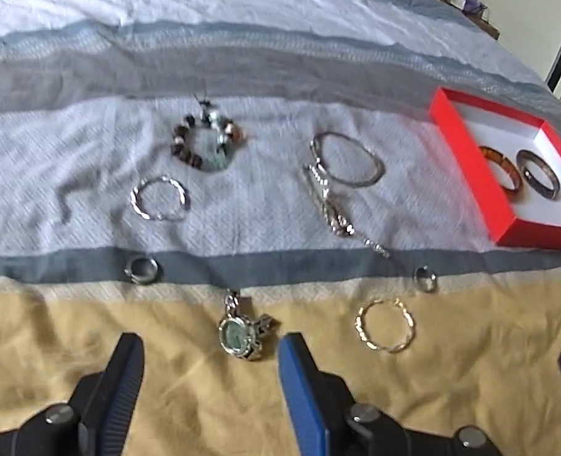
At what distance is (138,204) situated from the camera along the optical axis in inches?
10.15

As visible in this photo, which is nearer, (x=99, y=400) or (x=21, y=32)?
(x=99, y=400)

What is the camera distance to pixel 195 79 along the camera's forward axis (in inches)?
15.19

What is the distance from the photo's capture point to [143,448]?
0.16 m

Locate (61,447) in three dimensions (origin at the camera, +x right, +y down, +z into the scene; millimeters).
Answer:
(-44, 46, 59)

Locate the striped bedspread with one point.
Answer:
(155, 32)

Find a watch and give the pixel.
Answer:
[242, 333]

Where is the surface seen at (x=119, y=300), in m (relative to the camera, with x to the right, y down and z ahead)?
(-0.097, 0.044, 0.211)

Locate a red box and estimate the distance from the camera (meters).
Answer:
[448, 114], 0.393 meters

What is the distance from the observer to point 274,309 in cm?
22.9

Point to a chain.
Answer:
(331, 204)

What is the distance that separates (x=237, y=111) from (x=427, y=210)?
0.653ft

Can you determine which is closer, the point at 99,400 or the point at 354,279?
the point at 99,400

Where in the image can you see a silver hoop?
[159,199]

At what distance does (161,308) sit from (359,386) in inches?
5.01

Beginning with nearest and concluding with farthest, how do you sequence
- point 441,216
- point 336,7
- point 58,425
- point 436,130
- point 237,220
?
point 58,425
point 237,220
point 441,216
point 436,130
point 336,7

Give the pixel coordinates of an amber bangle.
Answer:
(503,171)

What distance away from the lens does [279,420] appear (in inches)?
7.27

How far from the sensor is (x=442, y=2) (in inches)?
43.07

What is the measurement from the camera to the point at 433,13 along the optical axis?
94.4 cm

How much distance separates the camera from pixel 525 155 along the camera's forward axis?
1.385 feet

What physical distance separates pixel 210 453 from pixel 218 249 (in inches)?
5.17

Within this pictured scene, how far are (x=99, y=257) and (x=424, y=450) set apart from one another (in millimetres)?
219
